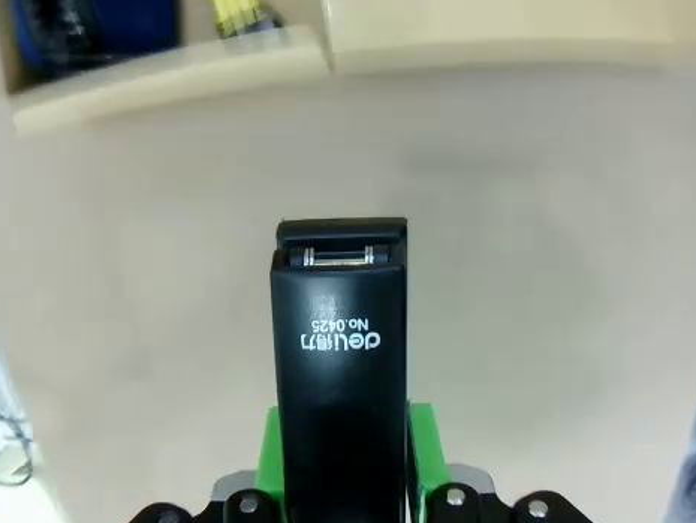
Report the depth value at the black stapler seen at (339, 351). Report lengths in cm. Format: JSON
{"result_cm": 11.6}
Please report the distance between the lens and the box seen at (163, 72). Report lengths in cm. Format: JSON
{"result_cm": 23.9}
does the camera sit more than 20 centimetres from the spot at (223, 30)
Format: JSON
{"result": true}
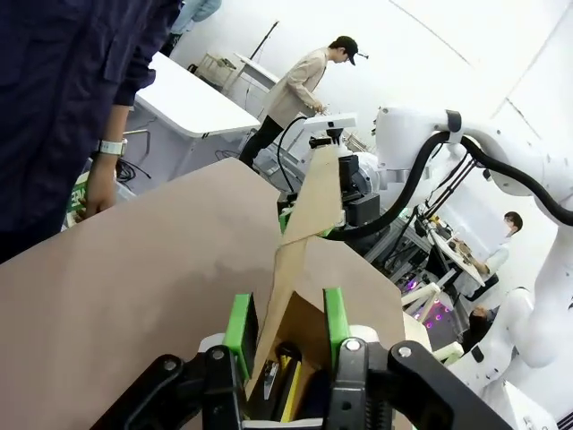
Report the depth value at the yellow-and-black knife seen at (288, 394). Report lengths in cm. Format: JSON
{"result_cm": 34.8}
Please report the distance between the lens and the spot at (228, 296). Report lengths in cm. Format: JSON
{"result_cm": 44.9}
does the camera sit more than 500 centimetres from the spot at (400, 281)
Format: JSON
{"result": false}
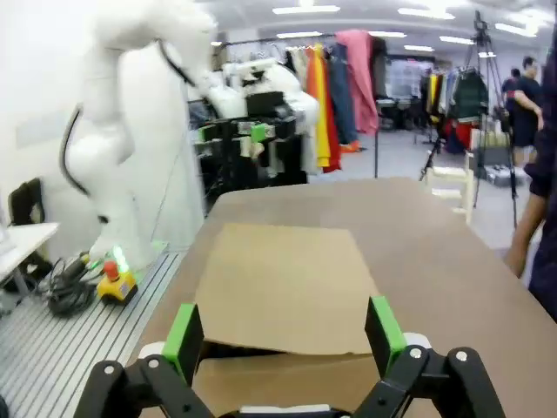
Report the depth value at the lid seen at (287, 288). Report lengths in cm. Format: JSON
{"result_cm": 33.3}
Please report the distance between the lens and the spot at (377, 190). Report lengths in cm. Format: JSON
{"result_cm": 82.6}
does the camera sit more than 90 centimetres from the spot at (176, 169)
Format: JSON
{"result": true}
